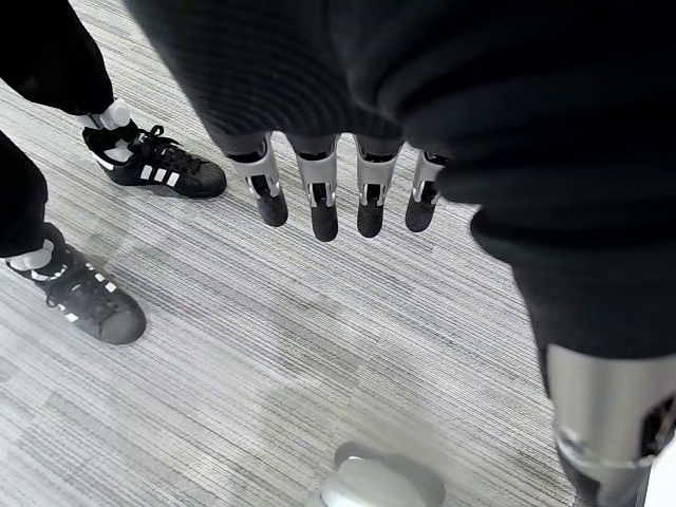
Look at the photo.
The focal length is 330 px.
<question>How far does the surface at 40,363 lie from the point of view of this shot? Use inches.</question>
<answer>21.0 inches</answer>
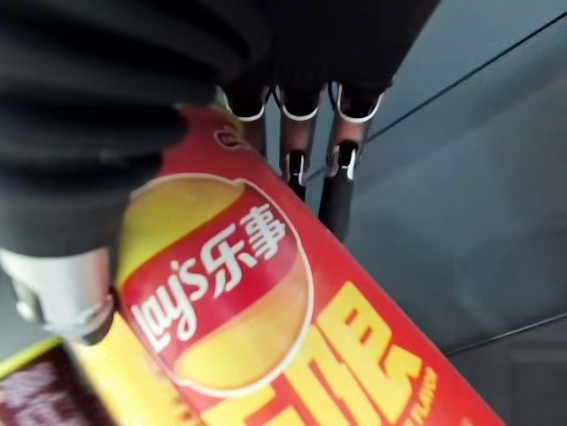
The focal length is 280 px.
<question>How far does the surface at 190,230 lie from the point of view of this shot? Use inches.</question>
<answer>2.9 inches</answer>
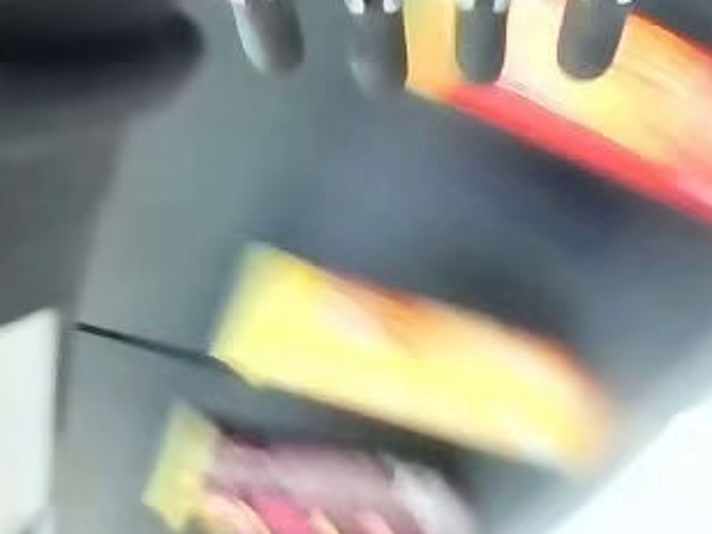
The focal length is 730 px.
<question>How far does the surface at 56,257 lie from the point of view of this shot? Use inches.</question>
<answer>3.9 inches</answer>
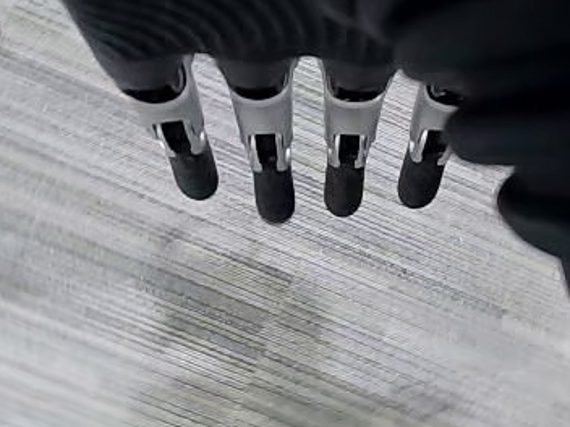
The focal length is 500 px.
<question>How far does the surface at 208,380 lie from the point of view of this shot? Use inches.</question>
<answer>19.7 inches</answer>
